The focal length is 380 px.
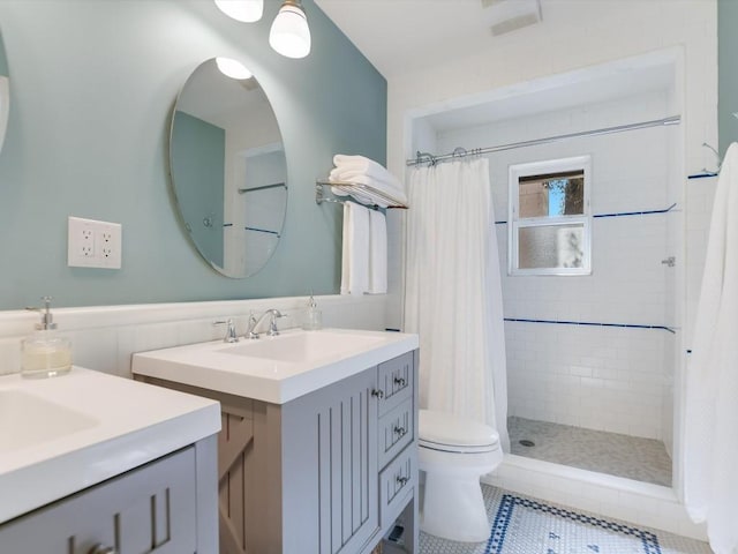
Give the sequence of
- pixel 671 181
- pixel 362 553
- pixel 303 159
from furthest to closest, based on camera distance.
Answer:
pixel 671 181
pixel 303 159
pixel 362 553

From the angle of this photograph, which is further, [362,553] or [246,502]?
[362,553]

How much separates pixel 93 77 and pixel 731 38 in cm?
230

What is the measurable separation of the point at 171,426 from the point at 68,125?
87 centimetres

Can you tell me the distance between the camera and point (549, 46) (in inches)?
79.8

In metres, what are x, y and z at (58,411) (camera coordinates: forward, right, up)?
(0.63, -0.52, -0.22)

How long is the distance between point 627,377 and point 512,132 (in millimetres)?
2017

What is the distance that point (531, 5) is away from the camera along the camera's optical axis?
1812mm

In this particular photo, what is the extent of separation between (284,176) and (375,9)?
101cm

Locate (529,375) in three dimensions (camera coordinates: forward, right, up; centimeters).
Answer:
(297, 126, -77)

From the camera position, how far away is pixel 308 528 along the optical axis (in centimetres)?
88

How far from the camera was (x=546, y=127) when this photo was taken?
115 inches

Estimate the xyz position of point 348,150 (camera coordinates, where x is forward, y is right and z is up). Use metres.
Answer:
(2.10, -0.11, 0.70)

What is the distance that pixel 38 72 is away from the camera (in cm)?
90

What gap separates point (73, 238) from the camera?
3.14 feet

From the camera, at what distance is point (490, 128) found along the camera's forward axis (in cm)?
310

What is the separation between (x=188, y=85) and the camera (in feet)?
4.06

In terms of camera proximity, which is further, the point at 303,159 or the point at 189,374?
the point at 303,159

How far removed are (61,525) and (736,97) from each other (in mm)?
2282

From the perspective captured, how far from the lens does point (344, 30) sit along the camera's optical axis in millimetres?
2045

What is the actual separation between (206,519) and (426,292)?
1814 mm

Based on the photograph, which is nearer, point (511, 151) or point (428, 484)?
point (428, 484)

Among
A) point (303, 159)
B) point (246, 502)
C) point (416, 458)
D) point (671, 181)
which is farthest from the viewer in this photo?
point (671, 181)
